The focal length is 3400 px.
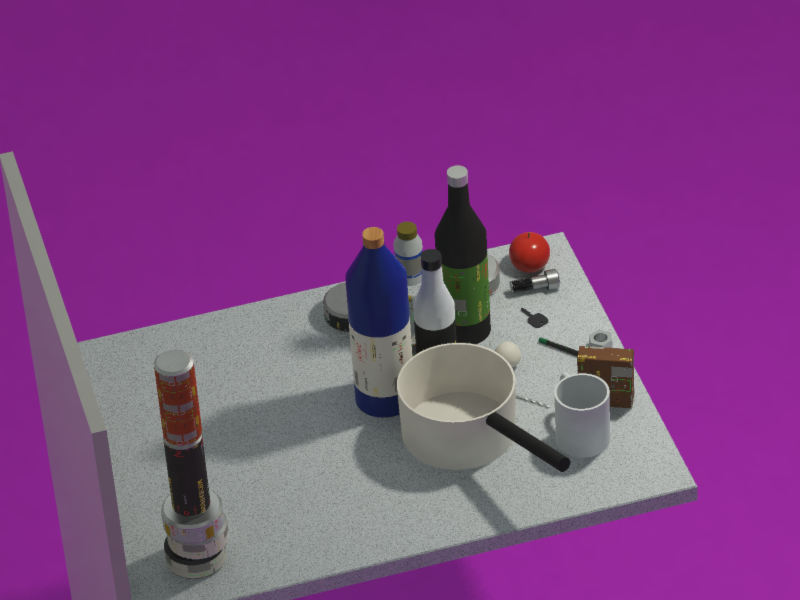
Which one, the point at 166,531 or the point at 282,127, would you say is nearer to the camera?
the point at 166,531

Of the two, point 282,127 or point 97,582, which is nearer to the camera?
point 97,582

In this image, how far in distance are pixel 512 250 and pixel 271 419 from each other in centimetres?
47.9

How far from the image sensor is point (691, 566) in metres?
5.68

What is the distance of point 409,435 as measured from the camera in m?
4.87

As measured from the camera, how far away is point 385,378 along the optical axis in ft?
16.11

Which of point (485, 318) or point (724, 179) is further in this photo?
point (724, 179)

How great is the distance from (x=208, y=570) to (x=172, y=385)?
13.35 inches

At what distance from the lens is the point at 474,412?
495.1cm

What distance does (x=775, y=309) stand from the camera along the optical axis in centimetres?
616.7

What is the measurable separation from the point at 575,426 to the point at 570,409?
0.03 metres

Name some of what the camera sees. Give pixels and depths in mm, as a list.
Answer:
- box [610,371]: 4904 mm

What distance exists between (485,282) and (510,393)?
23.6 centimetres

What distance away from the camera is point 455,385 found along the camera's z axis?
16.332ft

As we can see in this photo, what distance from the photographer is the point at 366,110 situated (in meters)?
6.68

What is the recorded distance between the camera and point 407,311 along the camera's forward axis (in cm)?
486.7

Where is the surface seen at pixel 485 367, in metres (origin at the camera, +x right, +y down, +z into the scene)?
(0.124, 0.098, 4.941)

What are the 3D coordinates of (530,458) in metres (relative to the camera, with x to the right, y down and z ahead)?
(0.187, 0.227, 4.876)
